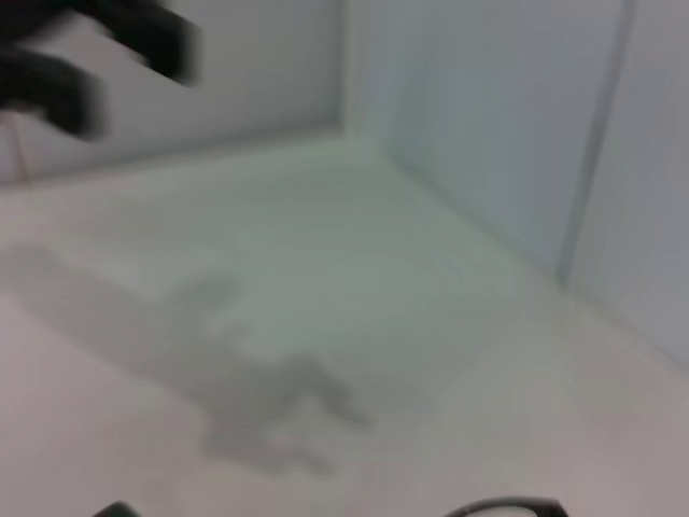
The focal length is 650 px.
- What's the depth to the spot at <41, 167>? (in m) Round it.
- 0.69 m
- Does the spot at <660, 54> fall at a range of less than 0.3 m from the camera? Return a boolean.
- false
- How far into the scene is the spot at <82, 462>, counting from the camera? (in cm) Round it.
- 42 cm
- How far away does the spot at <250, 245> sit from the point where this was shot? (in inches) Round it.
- 24 in
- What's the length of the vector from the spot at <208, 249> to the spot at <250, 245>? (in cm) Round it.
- 4 cm
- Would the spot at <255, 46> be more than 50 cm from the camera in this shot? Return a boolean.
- true
